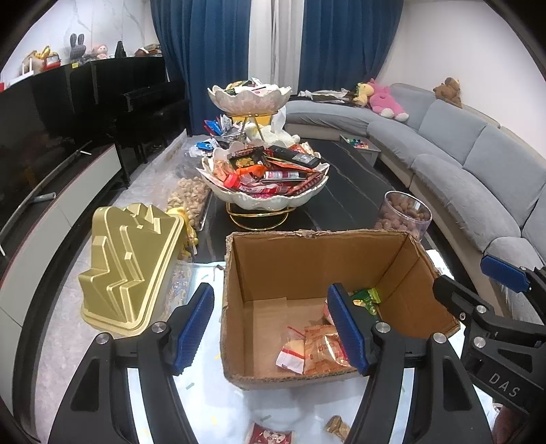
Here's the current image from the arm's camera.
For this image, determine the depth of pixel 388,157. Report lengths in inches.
52.1in
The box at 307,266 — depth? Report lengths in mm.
265mm
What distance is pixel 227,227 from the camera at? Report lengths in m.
0.461m
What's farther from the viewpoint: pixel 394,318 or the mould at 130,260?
Pixel 394,318
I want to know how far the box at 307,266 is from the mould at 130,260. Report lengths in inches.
8.7in
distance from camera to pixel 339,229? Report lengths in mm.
465mm
